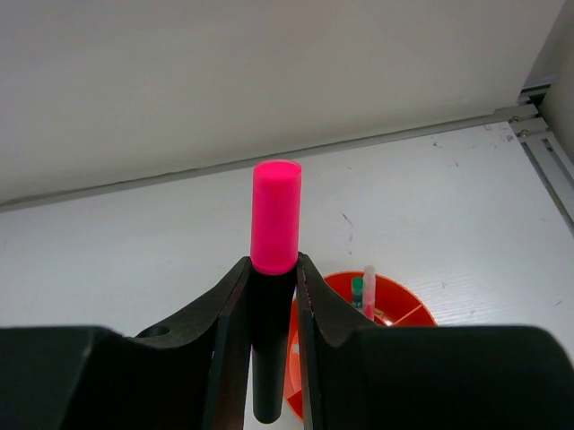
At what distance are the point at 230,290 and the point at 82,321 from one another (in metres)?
0.465

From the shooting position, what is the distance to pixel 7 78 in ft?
1.370

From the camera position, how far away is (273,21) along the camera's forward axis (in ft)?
1.284

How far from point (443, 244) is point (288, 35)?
314 millimetres

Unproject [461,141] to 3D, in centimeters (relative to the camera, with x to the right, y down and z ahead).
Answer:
(25.4, -11.1, 51.7)

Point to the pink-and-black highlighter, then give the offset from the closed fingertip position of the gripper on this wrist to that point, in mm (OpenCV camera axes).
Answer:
[273,270], offset (0, -2, -30)

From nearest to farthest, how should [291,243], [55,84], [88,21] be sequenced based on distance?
1. [291,243]
2. [88,21]
3. [55,84]

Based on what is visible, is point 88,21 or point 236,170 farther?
point 236,170

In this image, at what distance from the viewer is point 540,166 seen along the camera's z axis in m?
0.479

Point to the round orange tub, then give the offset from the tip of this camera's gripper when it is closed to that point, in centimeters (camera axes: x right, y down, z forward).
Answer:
[405, 303], offset (11.8, 6.3, 19.1)

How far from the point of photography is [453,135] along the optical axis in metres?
0.525

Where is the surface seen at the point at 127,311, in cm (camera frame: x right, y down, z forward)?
(-21.4, 12.5, 46.7)

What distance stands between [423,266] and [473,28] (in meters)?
0.293

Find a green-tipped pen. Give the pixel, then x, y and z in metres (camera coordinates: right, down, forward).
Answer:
(357, 288), at (0.054, 0.057, 0.282)

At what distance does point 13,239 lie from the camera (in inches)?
22.15

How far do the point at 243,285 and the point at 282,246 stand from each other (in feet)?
0.064

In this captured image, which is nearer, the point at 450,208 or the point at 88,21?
the point at 88,21

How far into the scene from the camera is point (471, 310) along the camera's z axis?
15.70 inches

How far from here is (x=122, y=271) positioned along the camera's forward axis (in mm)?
499

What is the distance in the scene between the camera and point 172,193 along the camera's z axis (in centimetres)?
55.6
